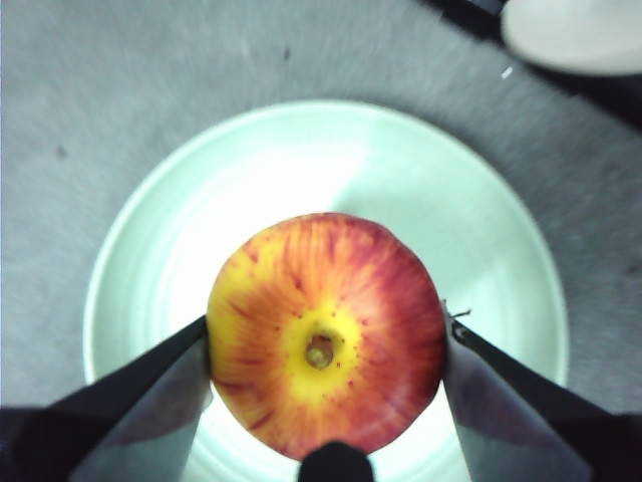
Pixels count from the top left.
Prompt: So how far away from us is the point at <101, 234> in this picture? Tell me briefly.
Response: Looks like 21.9 centimetres.

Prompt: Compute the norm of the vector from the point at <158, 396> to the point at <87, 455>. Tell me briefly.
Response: Estimated: 2.2 centimetres.

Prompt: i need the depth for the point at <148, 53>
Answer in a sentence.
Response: Its depth is about 22.3 centimetres.

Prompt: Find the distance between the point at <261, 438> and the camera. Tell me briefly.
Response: Approximately 11.1 centimetres.

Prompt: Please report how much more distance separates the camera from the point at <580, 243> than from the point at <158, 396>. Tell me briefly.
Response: Around 12.1 centimetres deeper.

